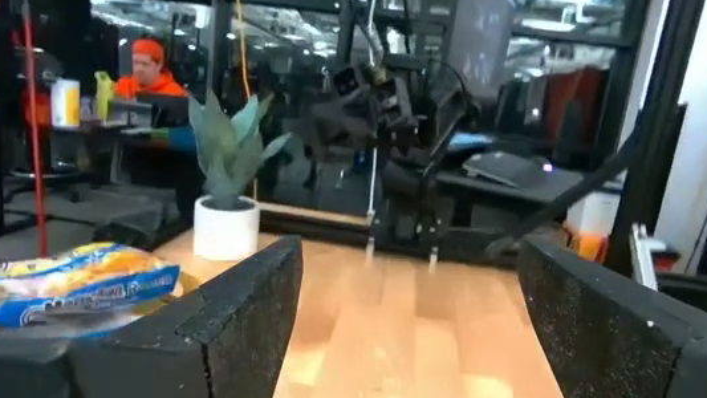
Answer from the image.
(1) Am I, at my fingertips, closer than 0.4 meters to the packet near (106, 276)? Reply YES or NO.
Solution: YES
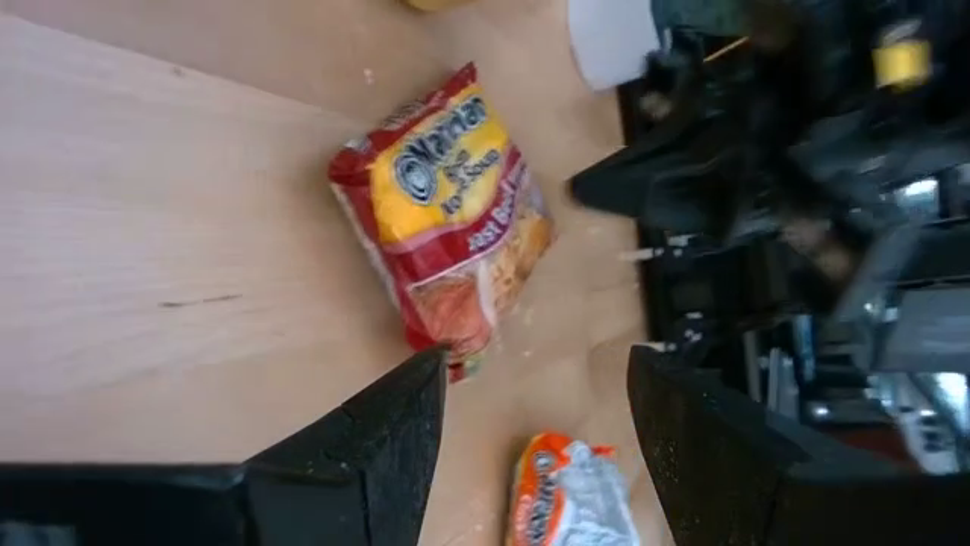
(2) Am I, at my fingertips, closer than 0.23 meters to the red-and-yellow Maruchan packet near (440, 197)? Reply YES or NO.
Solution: YES
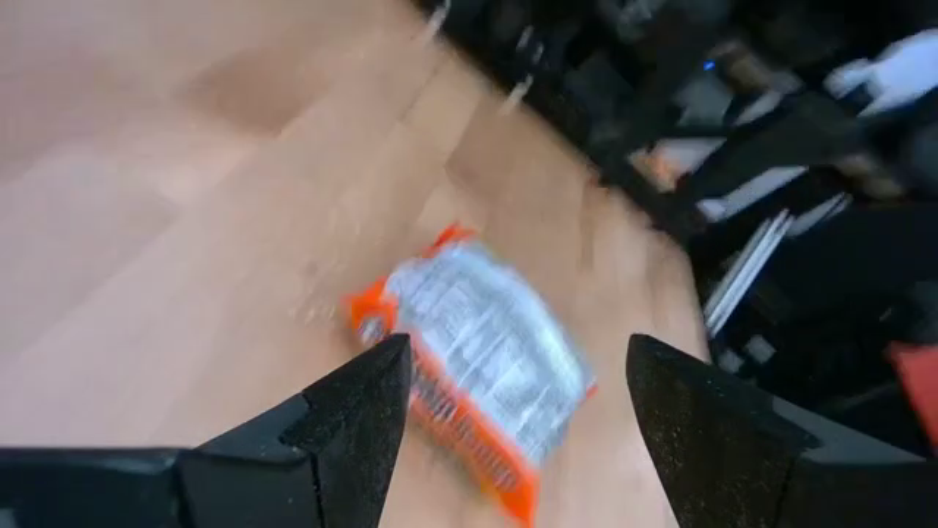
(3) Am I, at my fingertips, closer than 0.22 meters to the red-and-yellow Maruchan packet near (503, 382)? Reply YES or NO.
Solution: YES
